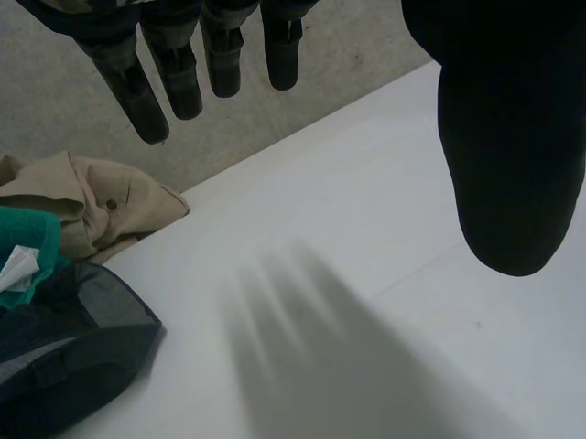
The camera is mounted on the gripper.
Find the depth of the point at x=53, y=297. Round it. Reply in plain English.
The camera is 35cm from the point at x=53, y=297.
Figure out whether the point at x=42, y=83 or the point at x=74, y=277 is nearer the camera. Reply in plain English.
The point at x=74, y=277, by the look of it.
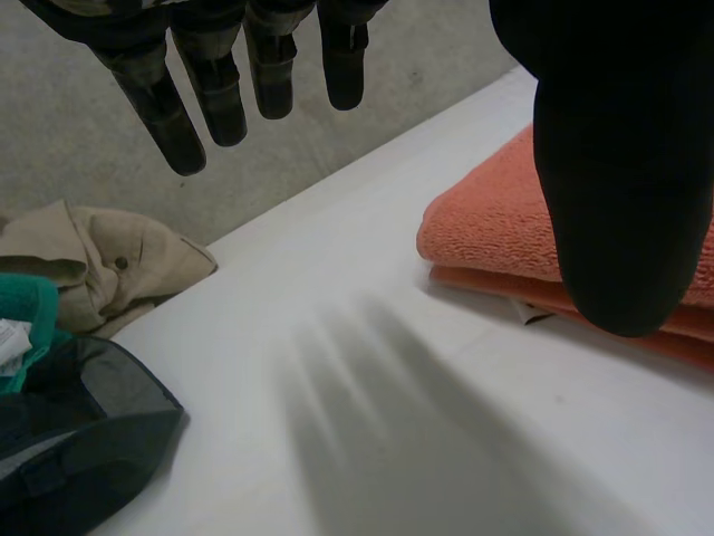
Find the depth of the point at x=490, y=481. Round it. Reply in plain English.
The camera is 17cm from the point at x=490, y=481.
Figure out whether the point at x=283, y=351 or the point at x=224, y=342 is nearer the camera. Reply in plain English.
The point at x=283, y=351, by the look of it.
